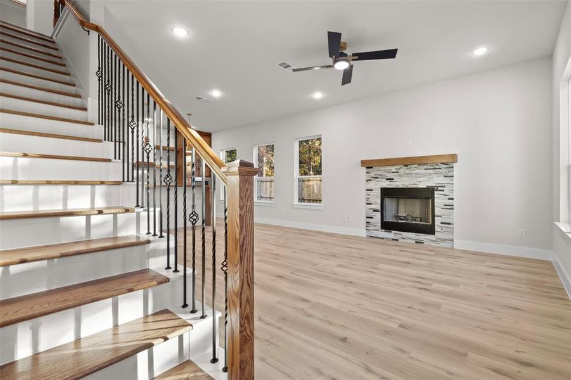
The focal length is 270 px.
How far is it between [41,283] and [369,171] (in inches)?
211

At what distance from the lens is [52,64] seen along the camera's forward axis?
361 cm

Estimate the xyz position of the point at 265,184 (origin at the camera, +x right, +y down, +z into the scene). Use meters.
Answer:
(-0.60, -0.16, 7.95)

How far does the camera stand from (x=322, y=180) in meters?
6.50

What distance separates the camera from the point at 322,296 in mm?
2598

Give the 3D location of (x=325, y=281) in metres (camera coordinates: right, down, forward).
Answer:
(0.44, 1.02, 2.99)

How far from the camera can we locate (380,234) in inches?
216

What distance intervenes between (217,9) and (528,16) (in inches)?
136

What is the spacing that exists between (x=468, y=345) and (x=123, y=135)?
3.13 m

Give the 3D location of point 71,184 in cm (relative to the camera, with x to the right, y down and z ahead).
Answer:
(-149, -4, 188)

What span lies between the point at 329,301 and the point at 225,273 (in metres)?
1.47

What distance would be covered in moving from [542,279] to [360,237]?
289 cm

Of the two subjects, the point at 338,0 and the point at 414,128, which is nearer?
the point at 338,0

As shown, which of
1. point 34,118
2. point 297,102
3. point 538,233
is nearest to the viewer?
point 34,118

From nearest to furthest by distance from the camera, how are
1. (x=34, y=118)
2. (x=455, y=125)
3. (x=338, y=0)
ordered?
(x=34, y=118) < (x=338, y=0) < (x=455, y=125)

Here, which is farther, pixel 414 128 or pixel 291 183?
pixel 291 183

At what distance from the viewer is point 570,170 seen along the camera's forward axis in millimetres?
3121

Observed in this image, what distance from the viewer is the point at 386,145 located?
18.0 ft

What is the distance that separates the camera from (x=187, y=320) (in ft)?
4.77

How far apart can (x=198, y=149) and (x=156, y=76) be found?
13.6ft

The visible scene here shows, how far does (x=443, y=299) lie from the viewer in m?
2.55

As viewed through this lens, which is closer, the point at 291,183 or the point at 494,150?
the point at 494,150

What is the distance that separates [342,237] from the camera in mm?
5695
